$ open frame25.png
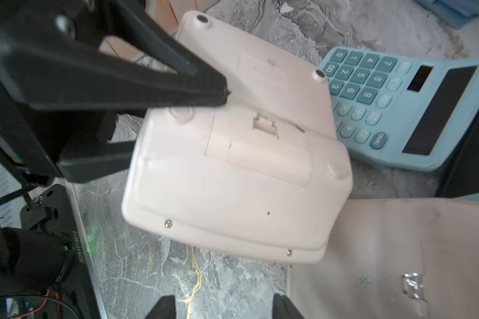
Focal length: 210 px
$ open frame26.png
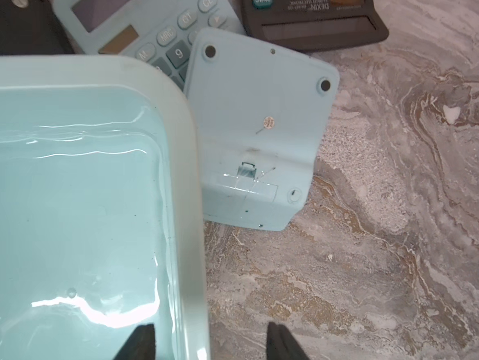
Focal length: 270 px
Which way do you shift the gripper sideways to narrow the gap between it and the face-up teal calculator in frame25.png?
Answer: right
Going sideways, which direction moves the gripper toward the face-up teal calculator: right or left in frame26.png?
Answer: left
